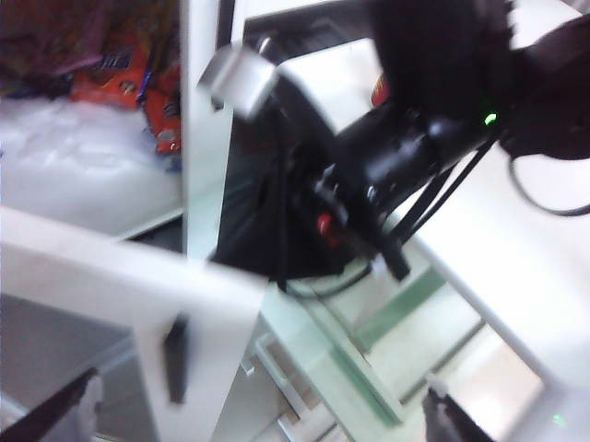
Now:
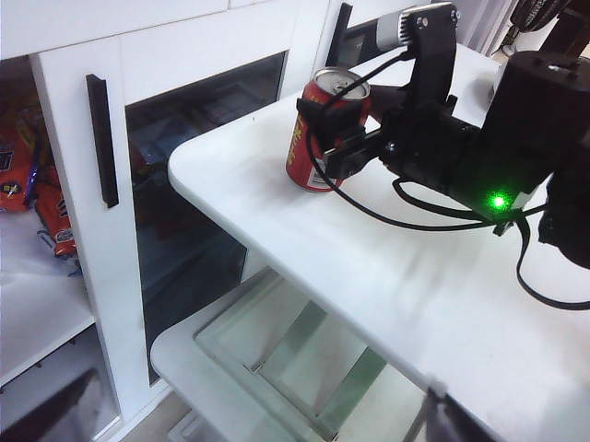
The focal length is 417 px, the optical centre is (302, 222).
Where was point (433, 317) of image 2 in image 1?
[483, 244]
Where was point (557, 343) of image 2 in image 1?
out of view
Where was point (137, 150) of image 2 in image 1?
hidden
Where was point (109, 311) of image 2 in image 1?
[195, 207]
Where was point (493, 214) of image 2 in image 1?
moved
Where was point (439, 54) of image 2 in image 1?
moved
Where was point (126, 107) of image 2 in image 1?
[246, 20]
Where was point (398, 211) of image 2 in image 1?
hidden
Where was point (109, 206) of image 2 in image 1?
[215, 109]
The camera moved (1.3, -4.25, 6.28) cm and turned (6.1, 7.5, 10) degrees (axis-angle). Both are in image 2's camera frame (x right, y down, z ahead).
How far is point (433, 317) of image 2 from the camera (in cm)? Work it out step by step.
In image 1: (483, 244)
Lens distortion: small
Corrected for the turn = (483, 244) rotated by (-6.1, -7.5, -10) degrees = (427, 261)
Shift in y = 261 - 317 = -56 px
Pixels from centre = 261 - 222 = 39 px
Depth = (focal length × move down - pixels from centre × move ahead) / shift = (417 × (-4.25) - 39 × 6.28) / (-56) = (-1772.25 - 244.92) / (-56) = -2017.17 / (-56) = 36.0 cm
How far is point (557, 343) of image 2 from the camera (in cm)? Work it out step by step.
In image 1: out of view, so can't triangulate
Depth by eye ≈ 37.0 cm
